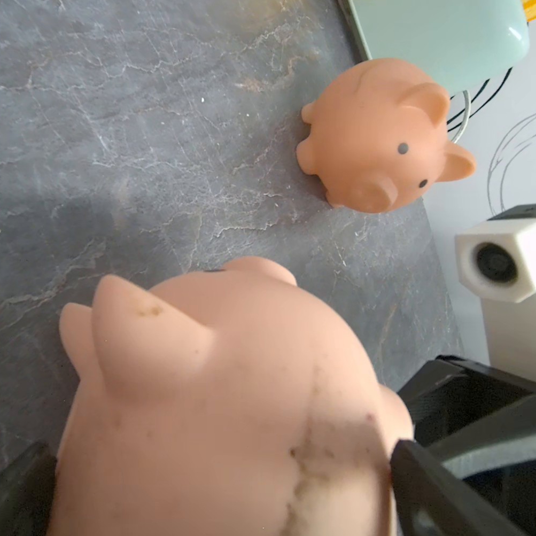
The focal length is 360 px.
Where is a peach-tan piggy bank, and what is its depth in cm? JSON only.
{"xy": [378, 150], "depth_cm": 25.2}
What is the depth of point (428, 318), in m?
0.48
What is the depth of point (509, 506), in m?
0.15
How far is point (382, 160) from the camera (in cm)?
25.4
